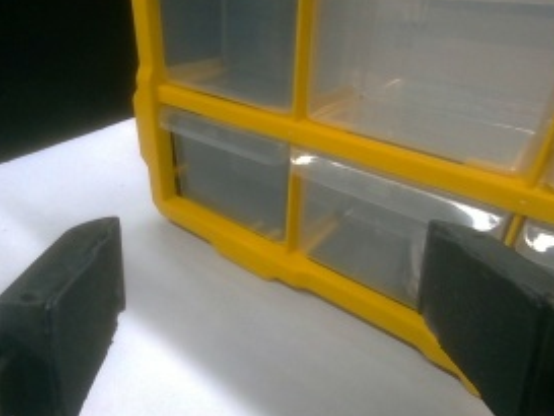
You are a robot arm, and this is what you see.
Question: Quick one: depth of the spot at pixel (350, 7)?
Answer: Around 22.2 cm.

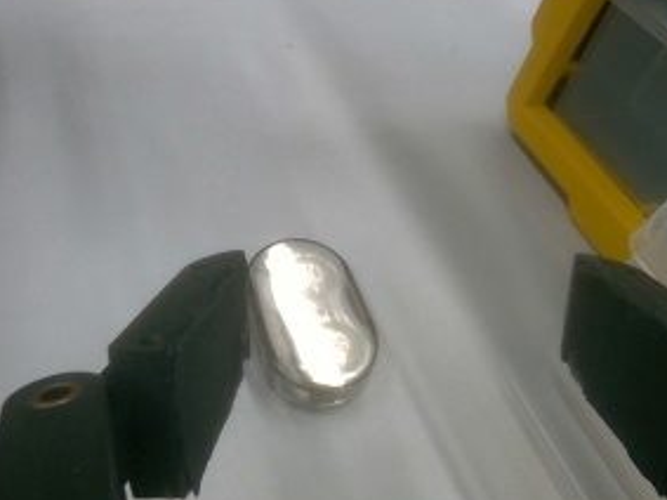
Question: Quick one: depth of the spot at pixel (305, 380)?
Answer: Around 16.5 cm.

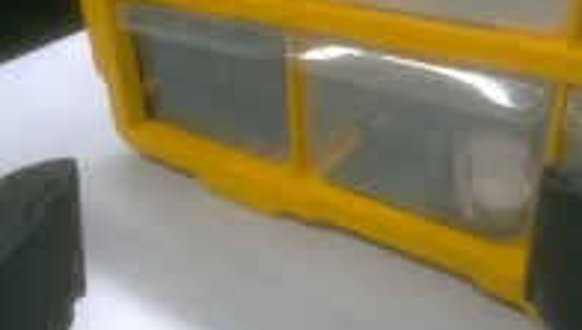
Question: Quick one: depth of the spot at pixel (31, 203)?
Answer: Around 7.9 cm.

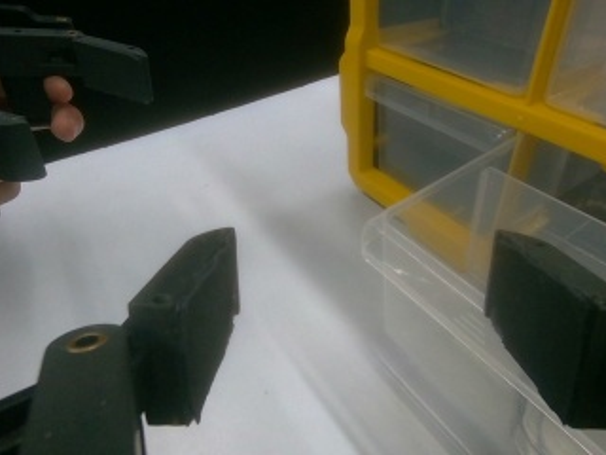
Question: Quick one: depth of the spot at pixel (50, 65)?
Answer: Around 20.9 cm.

